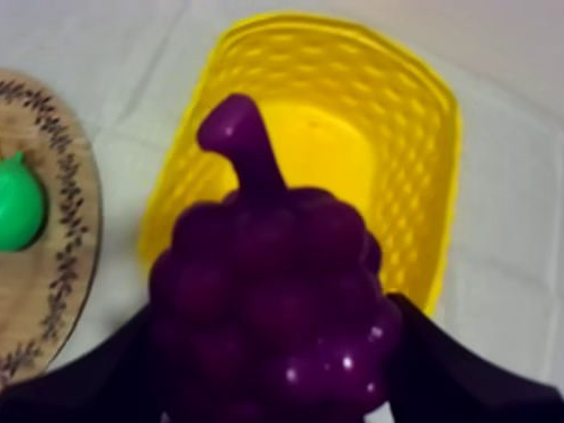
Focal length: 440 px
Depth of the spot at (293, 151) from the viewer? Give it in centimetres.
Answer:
36.5 centimetres.
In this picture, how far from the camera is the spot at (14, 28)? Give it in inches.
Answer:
14.8 inches.
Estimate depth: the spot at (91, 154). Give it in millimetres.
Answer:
331 millimetres.
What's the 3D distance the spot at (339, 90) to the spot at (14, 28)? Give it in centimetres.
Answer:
35.1 centimetres.
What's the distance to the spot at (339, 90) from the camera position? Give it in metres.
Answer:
0.342 metres.
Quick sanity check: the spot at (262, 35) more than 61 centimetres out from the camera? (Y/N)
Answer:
N.
